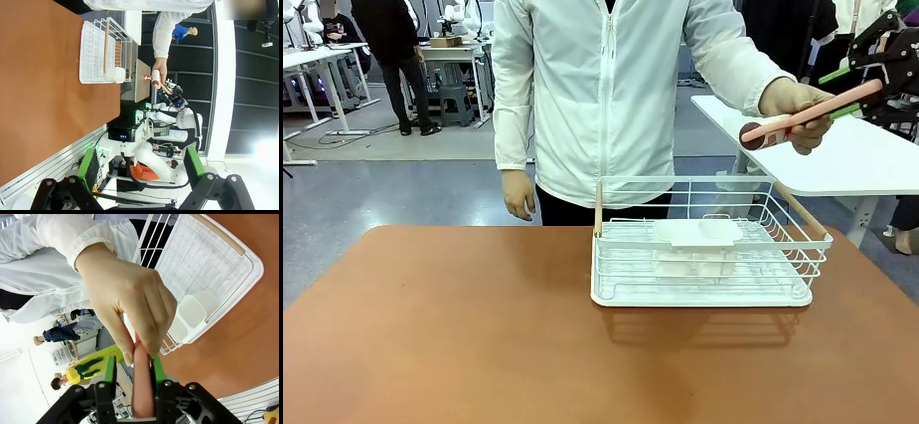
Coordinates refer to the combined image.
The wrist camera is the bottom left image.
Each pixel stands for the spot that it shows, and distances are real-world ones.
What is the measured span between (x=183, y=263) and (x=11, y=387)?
227.79 inches

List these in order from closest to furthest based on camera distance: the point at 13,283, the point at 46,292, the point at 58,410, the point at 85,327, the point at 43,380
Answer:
the point at 58,410 → the point at 13,283 → the point at 46,292 → the point at 85,327 → the point at 43,380

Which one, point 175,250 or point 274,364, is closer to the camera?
point 274,364

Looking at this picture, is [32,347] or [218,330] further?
[32,347]

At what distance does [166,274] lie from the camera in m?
0.620

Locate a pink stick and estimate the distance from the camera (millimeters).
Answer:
(142,389), 129 millimeters

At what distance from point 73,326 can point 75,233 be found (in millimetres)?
2809

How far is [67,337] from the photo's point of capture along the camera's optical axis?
262.2 cm

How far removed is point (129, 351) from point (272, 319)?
389 mm

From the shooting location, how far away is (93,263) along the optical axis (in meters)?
0.206

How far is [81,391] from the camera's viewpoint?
0.370 ft

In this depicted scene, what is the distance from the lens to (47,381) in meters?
4.426

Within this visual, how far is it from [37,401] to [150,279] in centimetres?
550.3

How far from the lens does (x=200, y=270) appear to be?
0.473 metres

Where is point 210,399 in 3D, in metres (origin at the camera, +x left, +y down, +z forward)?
(-0.053, 0.057, 0.100)

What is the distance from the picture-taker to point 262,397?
45.7 centimetres

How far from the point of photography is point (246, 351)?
416 mm

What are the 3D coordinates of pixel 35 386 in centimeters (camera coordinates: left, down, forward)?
(338.5, 209.4, 407.1)
